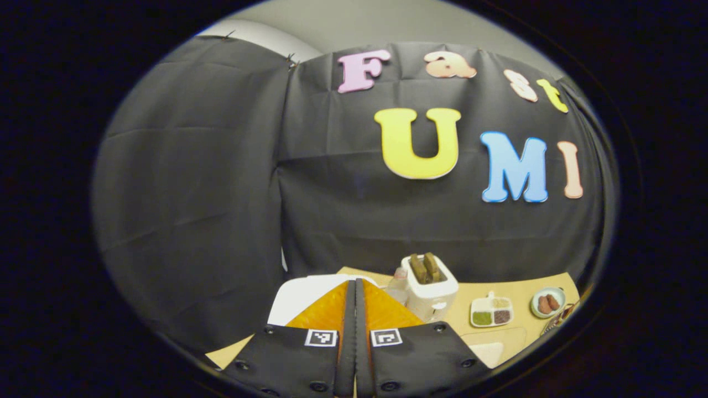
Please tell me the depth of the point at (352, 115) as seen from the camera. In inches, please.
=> 28.9 in.
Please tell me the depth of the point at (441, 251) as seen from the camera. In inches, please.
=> 26.3 in.
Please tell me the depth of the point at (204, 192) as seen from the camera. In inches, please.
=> 20.4 in.
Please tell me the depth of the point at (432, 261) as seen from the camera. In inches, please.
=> 18.3 in.
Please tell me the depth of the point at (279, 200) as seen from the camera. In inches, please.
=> 34.7 in.
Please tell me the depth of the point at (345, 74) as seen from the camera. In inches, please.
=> 28.1 in.
